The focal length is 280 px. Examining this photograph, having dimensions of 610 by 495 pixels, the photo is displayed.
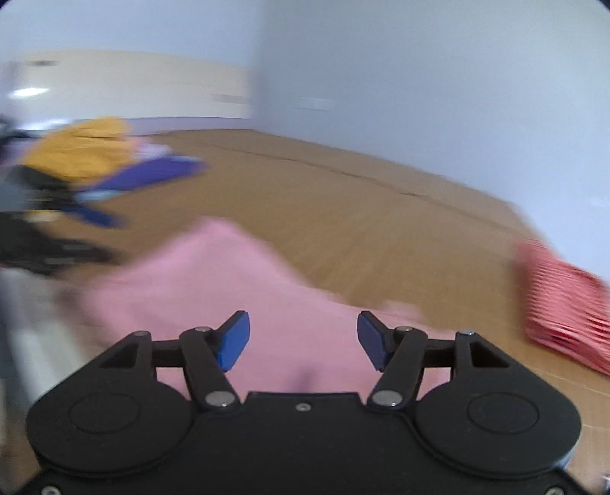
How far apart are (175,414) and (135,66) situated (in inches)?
69.44

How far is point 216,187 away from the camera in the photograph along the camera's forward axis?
58.0cm

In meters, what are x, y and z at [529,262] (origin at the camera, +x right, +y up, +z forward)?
(0.372, -0.018, 0.360)

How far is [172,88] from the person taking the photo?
1376 millimetres

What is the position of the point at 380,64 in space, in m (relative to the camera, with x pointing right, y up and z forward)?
(0.498, 1.208, 1.504)

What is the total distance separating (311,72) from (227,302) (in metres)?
1.99

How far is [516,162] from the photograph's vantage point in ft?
4.25

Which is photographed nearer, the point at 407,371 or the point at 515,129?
the point at 407,371

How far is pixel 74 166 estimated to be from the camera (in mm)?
443

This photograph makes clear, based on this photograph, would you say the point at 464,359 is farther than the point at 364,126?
No

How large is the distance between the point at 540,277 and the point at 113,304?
52.2cm

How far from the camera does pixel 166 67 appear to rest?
128.6cm

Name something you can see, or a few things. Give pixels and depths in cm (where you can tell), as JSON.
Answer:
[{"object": "pink garment", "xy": [214, 282], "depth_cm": 28.2}, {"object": "purple garment", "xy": [153, 173], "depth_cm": 55.0}, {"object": "folded red striped garment", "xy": [564, 305]}]

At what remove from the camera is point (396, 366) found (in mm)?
70

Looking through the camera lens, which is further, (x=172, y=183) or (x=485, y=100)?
(x=485, y=100)

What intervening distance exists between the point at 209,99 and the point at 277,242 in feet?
5.58

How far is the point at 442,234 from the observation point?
1.723ft

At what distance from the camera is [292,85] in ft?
6.01
